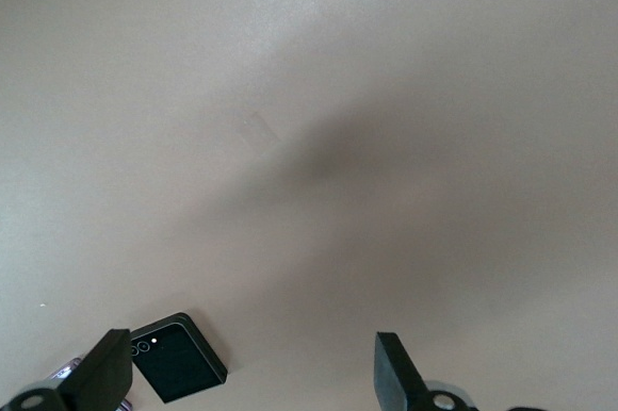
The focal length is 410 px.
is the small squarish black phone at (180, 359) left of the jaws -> Yes
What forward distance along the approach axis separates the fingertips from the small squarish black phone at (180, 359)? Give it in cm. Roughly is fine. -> 22 centimetres
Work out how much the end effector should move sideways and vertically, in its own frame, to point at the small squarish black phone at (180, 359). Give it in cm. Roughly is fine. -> Left: 9 centimetres, then down: 13 centimetres
